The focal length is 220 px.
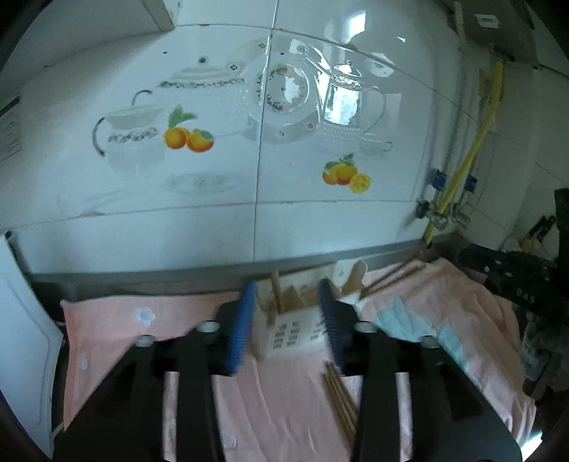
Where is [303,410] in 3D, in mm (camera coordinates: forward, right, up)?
(251, 27, -271)

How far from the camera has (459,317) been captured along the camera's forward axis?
1.308 feet

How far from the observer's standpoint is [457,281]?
480mm

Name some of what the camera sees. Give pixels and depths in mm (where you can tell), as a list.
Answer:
- wooden spoon [355, 276]: 369 mm
- pink towel [112, 350]
- white slotted utensil holder [289, 333]: 287 mm
- wooden handle [278, 297]

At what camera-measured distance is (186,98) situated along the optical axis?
213mm

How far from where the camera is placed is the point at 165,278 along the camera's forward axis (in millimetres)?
318

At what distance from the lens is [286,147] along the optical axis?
0.289 meters

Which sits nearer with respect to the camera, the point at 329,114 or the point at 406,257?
the point at 329,114

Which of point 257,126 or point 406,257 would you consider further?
point 406,257

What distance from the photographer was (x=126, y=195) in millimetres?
246

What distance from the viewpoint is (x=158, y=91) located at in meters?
0.195

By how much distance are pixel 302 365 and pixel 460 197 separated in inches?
21.65

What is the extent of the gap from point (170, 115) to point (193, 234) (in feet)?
0.573

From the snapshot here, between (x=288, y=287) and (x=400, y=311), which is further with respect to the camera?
(x=400, y=311)

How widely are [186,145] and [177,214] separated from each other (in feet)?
0.324

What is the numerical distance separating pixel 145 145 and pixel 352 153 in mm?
302

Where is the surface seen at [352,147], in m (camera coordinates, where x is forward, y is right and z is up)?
(0.318, 0.107, 0.132)

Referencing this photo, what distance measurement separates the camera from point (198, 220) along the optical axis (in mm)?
305
